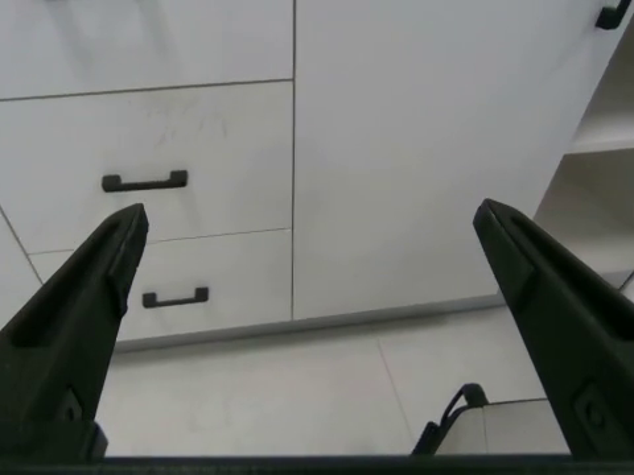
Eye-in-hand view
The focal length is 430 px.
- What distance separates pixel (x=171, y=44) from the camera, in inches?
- Roughly 17.3 inches.
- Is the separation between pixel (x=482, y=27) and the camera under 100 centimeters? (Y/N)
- Y
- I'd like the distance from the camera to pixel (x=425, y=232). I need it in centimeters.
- Close to 69.1 centimeters.
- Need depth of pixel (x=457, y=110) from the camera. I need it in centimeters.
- 56.3 centimeters.
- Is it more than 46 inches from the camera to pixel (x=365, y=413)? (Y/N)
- N
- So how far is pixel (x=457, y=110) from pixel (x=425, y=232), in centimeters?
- Looks like 20.0 centimeters.
